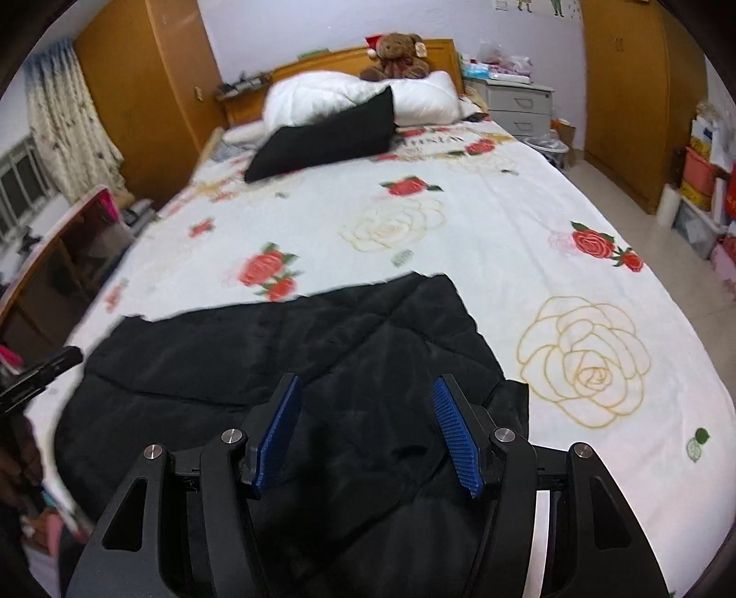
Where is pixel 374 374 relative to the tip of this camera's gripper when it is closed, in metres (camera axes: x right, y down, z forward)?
(0.004, 0.001, 0.029)

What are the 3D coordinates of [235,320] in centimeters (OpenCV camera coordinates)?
(-10.5, 1.0, 21.0)

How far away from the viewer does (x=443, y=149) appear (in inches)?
28.93

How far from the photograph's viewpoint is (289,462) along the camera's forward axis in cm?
12.3

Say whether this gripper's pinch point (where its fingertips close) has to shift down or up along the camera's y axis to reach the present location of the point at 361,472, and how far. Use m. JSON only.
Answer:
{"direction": "down", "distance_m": 0.042}

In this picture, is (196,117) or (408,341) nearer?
(408,341)

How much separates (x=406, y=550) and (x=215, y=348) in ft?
0.573

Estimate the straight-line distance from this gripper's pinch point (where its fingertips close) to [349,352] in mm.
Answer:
46

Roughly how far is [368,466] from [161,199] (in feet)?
6.352

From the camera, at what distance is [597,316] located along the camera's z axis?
0.883 ft

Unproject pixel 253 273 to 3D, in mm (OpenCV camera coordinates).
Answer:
(-204, -63, 479)

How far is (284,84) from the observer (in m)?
1.012

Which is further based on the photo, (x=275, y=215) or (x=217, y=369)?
(x=275, y=215)

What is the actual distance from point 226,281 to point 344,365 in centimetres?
41.1

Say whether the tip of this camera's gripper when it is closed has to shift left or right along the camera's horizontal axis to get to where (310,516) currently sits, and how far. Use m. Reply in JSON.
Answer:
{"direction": "left", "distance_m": 0.027}

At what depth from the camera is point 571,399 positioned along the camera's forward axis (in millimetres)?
208

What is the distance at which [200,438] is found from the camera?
0.428ft

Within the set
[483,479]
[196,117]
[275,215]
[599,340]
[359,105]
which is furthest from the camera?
[196,117]

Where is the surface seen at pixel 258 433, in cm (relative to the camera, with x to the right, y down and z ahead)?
(-3.3, 3.9, 7.7)

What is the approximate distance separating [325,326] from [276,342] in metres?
0.035

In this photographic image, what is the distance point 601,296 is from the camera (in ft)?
0.945

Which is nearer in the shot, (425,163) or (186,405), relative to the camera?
(186,405)

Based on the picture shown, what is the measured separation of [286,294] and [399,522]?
0.372 metres

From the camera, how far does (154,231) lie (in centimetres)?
84.0

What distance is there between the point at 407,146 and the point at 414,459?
2.980 ft

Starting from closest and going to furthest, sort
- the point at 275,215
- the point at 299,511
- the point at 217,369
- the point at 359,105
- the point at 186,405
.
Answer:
the point at 299,511 → the point at 186,405 → the point at 217,369 → the point at 275,215 → the point at 359,105

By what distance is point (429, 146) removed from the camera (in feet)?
2.535
